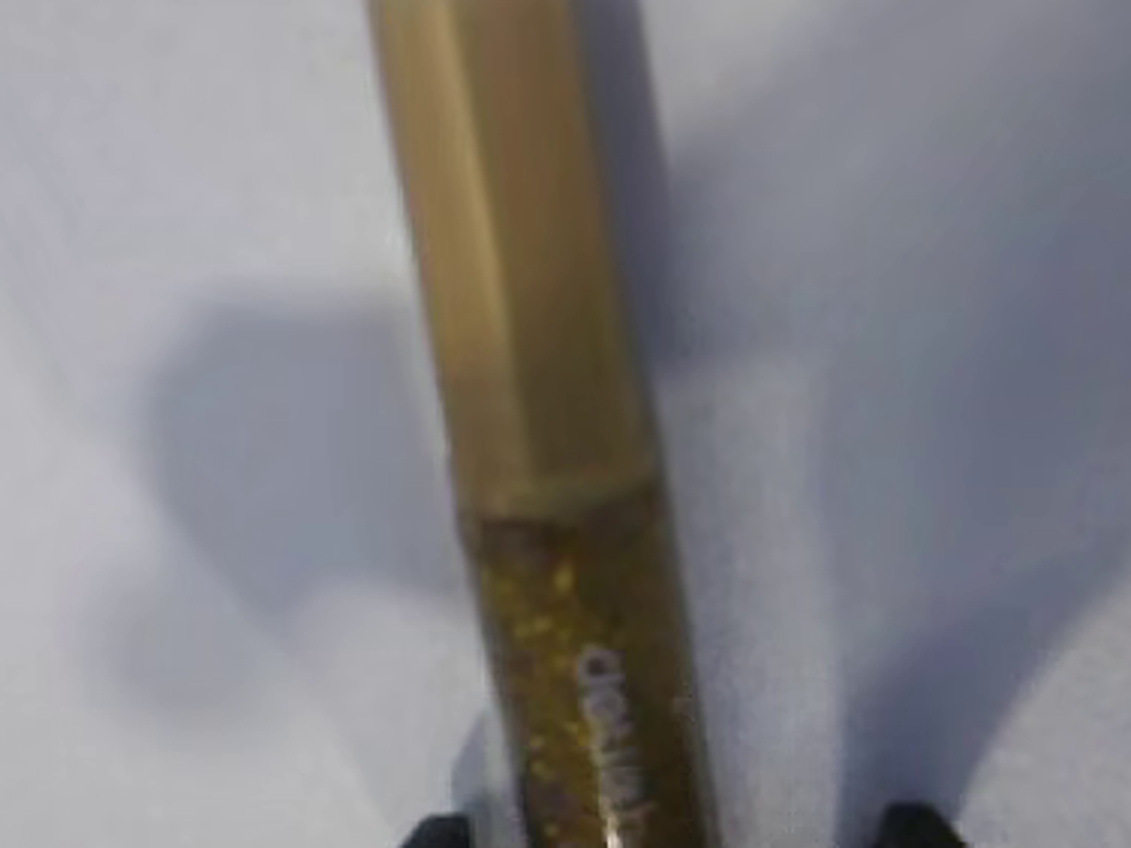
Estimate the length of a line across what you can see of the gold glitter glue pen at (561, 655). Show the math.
Actual size ≈ 1.3 cm
Opposite edges: (494, 667), (684, 634)
Size in pixels = sqrt((684 - 494)^2 + (667 - 634)^2) = 193 px
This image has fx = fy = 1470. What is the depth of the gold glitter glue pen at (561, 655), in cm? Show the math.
Depth = focal length * actual size / size in pixels = 1470 * 1.3 / 193 = 9.9 cm
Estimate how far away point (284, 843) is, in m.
0.126
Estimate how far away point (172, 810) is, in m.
0.126
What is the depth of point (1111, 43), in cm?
9.0
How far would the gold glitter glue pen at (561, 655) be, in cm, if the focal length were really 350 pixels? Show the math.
Depth = focal length * actual size / size in pixels = 350 * 1.3 / 193 = 2.4 cm
